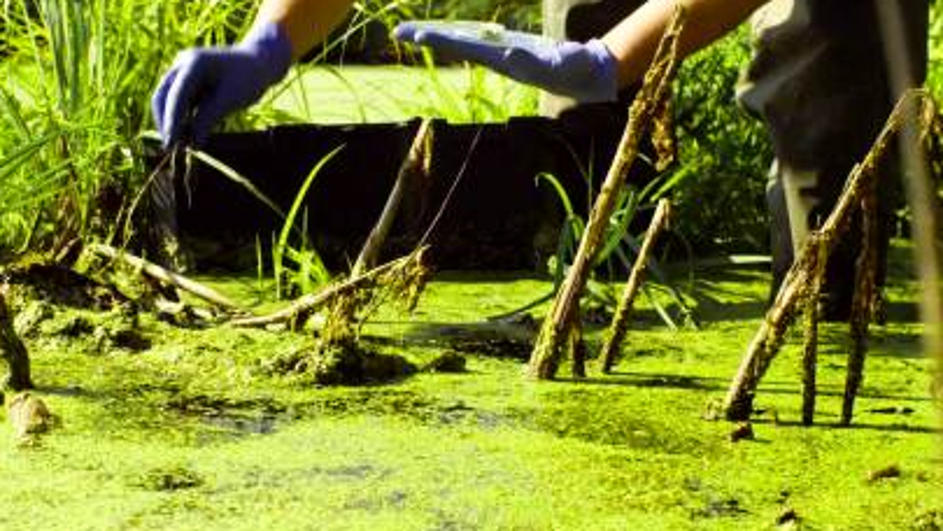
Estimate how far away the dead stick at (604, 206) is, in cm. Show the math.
Edges: (679, 18), (533, 379)
Real span: about 41.3 cm
Span in the image = sqrt((679 - 533)^2 + (379 - 18)^2) = 389 px
Focal length: about 1670 px
Distance = focal length * real span / span in the image = 1670 * 41.3 / 389 = 177.3 cm
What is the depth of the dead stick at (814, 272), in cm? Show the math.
Edges: (918, 88), (744, 423)
Real span: about 36.4 cm
Span in the image = sqrt((918 - 744)^2 + (423 - 88)^2) = 377 px
Distance = focal length * real span / span in the image = 1670 * 36.4 / 377 = 161.2 cm
